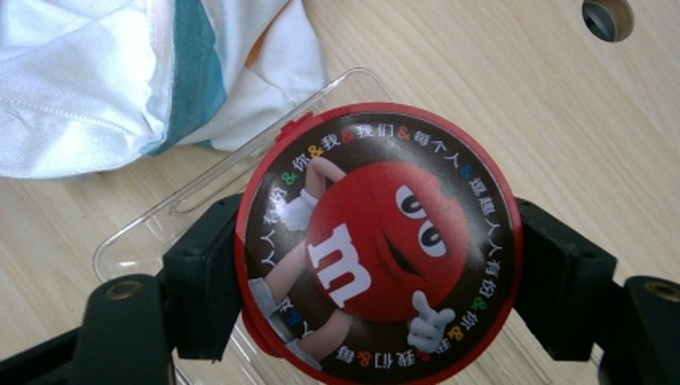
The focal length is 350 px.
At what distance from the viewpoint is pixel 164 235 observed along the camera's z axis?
227 mm

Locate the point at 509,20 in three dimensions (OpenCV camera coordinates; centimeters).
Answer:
(14.1, -14.3, 28.7)

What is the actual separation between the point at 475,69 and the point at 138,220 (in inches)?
10.64

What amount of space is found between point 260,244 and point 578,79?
0.325m

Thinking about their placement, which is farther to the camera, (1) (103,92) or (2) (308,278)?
(1) (103,92)

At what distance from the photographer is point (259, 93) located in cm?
22.1

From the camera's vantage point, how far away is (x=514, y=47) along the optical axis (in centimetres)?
28.5

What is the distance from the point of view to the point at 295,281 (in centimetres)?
7.0

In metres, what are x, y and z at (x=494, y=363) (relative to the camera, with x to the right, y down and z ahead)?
(0.111, 0.122, 0.247)

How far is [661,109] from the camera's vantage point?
11.72 inches

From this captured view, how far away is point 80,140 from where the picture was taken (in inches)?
5.85

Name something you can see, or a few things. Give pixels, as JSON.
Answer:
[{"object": "round tin", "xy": [377, 241]}]

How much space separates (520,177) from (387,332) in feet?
0.794

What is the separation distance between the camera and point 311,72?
0.229 metres

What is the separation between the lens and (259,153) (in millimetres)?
237

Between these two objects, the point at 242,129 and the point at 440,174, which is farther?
the point at 242,129

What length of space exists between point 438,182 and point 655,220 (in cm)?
31.9

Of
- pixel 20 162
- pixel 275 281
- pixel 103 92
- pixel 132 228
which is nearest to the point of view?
pixel 275 281
